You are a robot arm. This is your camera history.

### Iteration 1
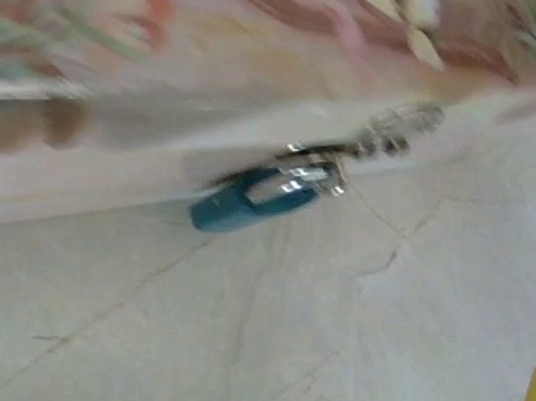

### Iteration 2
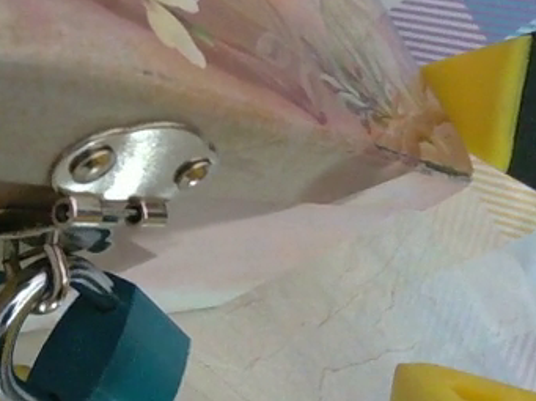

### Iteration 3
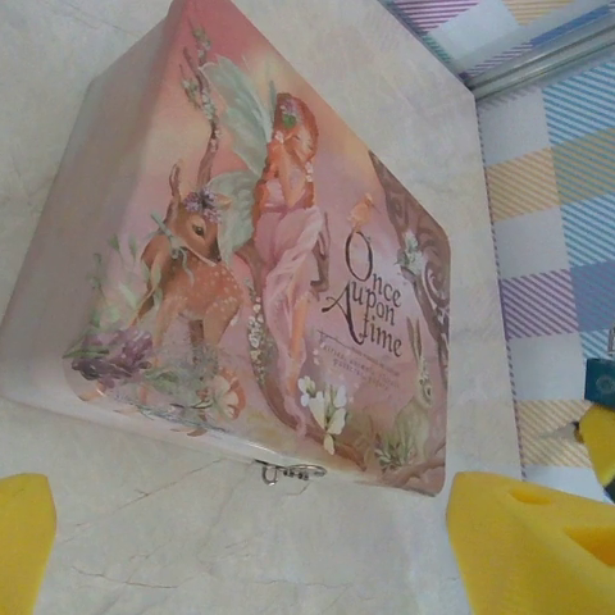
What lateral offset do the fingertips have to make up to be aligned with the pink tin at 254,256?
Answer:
I'd say 0.3 centimetres right.
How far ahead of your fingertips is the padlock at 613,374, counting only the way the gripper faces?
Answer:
Close to 16.8 centimetres.
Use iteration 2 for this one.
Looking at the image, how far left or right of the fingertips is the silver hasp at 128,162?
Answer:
Should be 1.0 centimetres left.
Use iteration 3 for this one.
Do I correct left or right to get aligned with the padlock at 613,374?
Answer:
Right, I think.
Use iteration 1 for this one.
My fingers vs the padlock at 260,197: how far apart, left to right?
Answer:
Close to 1.0 centimetres right.
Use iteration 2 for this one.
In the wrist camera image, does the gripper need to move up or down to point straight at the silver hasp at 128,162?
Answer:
That's a move up.
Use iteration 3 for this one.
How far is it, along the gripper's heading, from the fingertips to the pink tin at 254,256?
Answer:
Approximately 12.3 centimetres.
